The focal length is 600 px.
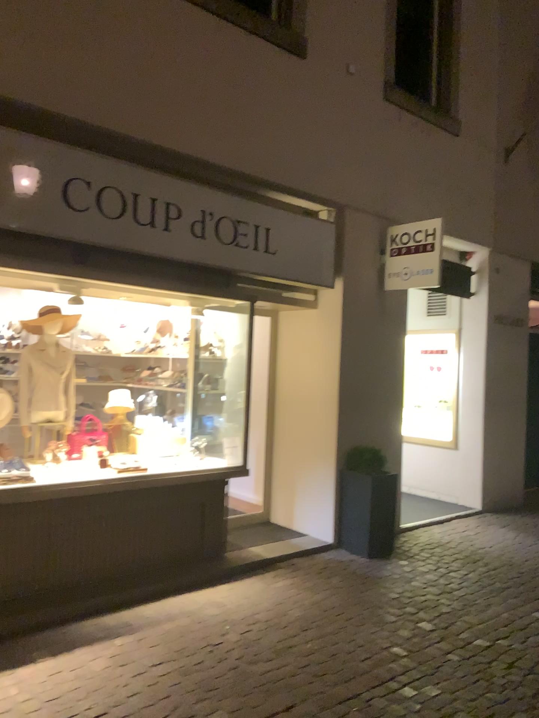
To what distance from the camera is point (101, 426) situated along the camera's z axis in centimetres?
480

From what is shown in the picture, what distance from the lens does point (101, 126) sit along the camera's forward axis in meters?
3.89

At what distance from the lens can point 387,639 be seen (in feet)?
12.0

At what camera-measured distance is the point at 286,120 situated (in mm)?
4871

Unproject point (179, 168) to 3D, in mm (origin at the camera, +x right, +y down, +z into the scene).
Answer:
(-643, -1327, 4355)

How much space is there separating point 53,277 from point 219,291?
4.43ft

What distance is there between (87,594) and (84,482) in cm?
75

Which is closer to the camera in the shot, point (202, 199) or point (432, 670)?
point (432, 670)

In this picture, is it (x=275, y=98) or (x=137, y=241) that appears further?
(x=275, y=98)

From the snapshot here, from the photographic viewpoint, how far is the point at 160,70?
4152 millimetres

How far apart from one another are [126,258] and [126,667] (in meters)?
2.50

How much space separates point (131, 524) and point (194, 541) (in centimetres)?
60

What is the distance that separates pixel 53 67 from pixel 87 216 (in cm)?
89

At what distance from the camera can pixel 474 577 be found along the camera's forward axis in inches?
185

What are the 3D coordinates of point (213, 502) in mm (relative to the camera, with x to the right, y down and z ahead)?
(-438, 1202, 4781)

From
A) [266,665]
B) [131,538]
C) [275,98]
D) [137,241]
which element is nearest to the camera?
[266,665]

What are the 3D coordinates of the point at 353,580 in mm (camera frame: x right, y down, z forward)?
(643, 1732, 4531)

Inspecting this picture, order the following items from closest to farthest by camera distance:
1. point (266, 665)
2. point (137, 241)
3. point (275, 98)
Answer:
point (266, 665), point (137, 241), point (275, 98)

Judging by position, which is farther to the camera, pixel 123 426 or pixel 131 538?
pixel 123 426

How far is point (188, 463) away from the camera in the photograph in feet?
15.0

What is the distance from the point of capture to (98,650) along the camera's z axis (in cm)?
335

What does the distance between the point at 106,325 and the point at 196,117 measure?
178 cm

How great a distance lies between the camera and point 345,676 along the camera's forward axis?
3.23 metres
